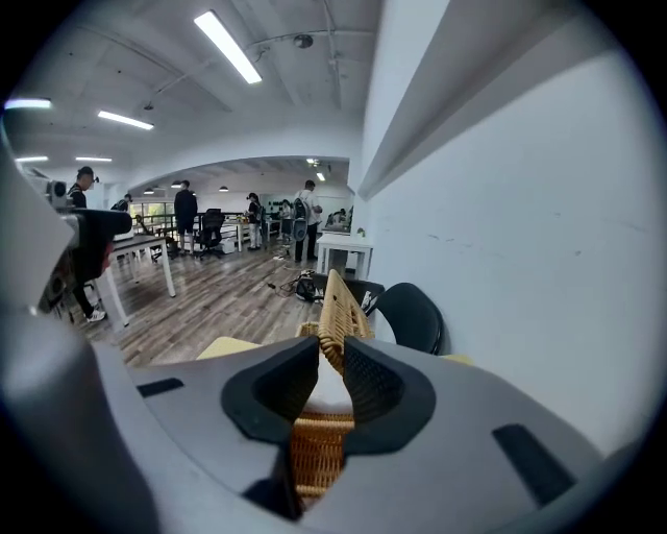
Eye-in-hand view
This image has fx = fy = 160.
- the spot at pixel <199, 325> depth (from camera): 116 centimeters
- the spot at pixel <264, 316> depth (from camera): 148 centimeters
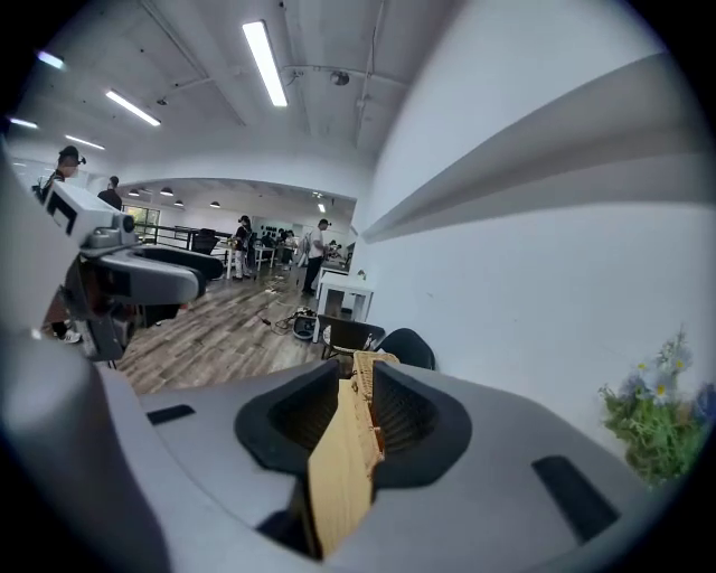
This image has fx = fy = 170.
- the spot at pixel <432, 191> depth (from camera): 73 centimeters
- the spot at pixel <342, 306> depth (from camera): 329 centimeters
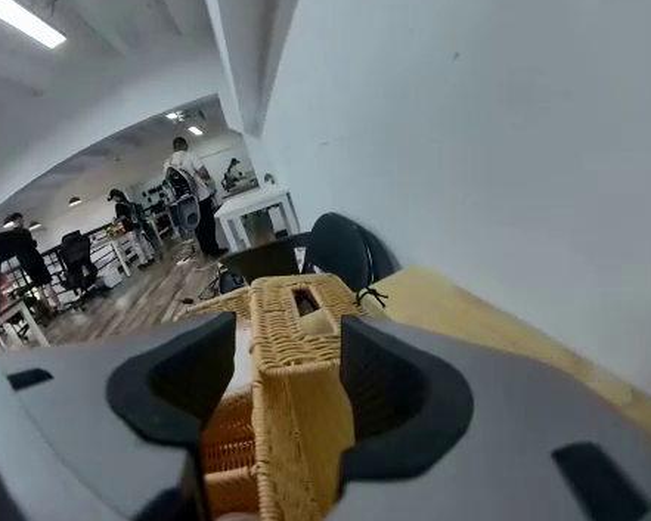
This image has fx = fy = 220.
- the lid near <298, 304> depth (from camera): 28 centimeters
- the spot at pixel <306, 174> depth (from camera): 90 centimeters
